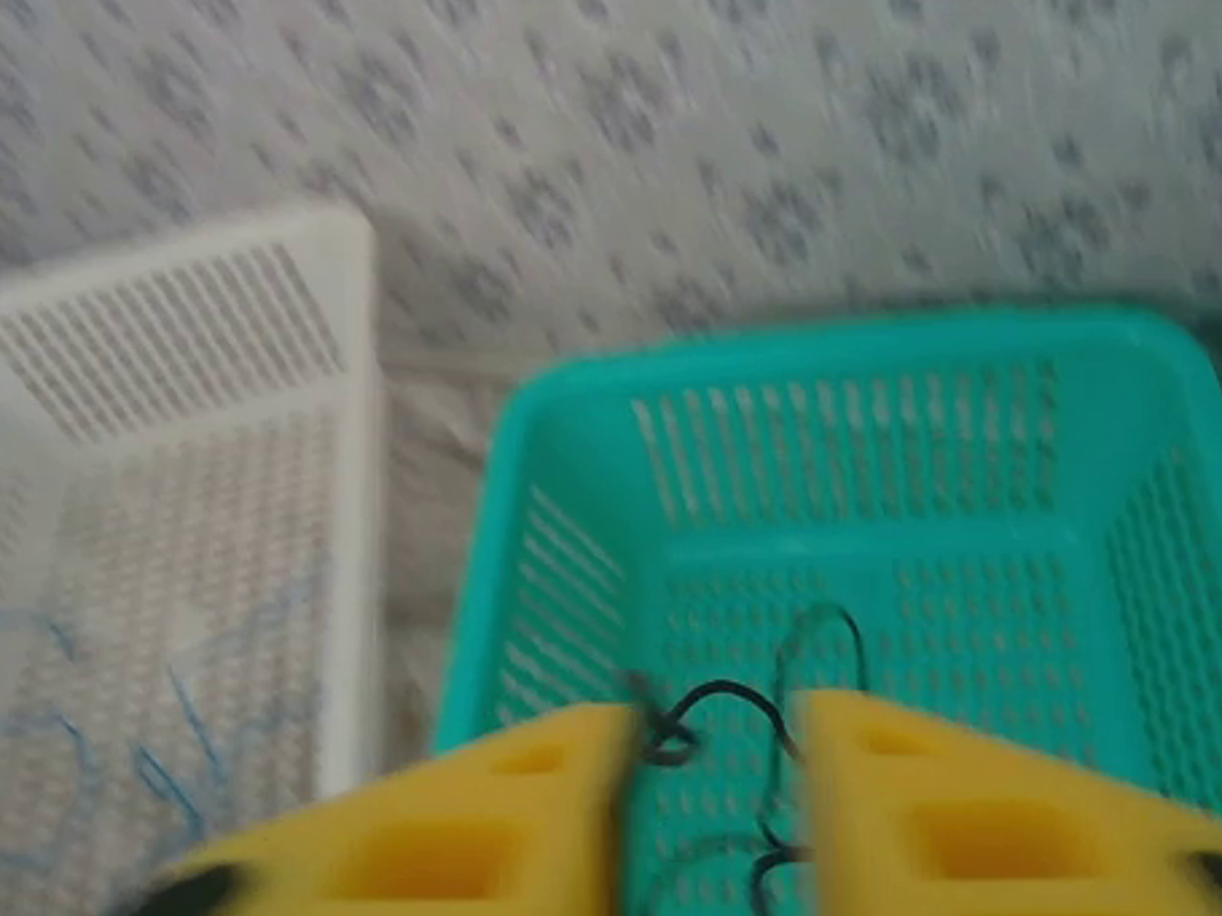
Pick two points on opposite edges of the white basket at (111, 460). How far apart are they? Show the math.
Actual size ≈ 29.4 cm
Edges: (110, 256), (110, 909)
Size in the image = 909 - 256 = 653 px
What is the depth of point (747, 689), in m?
0.423
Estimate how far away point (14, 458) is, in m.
0.550
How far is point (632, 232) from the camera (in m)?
0.486
